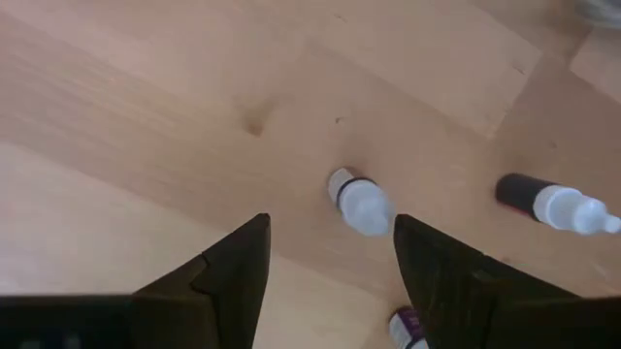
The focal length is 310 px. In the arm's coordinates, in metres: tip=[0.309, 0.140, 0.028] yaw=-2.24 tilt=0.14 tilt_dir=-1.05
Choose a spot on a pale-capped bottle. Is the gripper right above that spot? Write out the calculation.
Pale-capped bottle: pixel (358, 202)
Going straight down, the gripper lands at: (333, 209)
Gap right in the image ≈ 0.007 m
Gap up in the image ≈ 0.008 m
Image right, in the arm's axes = (cos(yaw), sin(yaw)) = (cos(-2.24), sin(-2.24)) = (-0.620, -0.784)
Image up, in the arm's axes = (-sin(yaw), cos(yaw)) = (0.784, -0.620)
Move = gap right × image right + gap up × image up = 0.007 × (-0.620, -0.784) + 0.008 × (0.784, -0.620) = (0.002, -0.010) m
New position = tip + move = (0.309, 0.140) + (0.002, -0.010) = (0.311, 0.130) m
Distance to move = √(0.002² + (-0.010)²) = 0.010 m
Lined up (within 0.02 m)? 0.010 < 0.02, so yes
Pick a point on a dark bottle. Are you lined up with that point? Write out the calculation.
Dark bottle: pixel (553, 202)
Going straight down, the gripper lands at: (333, 209)
Gap right in the image ≈ 0.092 m
Gap up in the image ≈ 0.004 m
Image right, in the arm's axes = (cos(yaw), sin(yaw)) = (cos(-2.24), sin(-2.24)) = (-0.620, -0.784)
Image up, in the arm's axes = (-sin(yaw), cos(yaw)) = (0.784, -0.620)
Move = gap right × image right + gap up × image up = 0.092 × (-0.620, -0.784) + 0.004 × (0.784, -0.620) = (-0.054, -0.075) m
New position = tip + move = (0.309, 0.140) + (-0.054, -0.075) = (0.255, 0.065) m
Distance to move = √((-0.054)² + (-0.075)²) = 0.092 m
Lined up (within 0.02 m)? 0.092 ≥ 0.02, so no
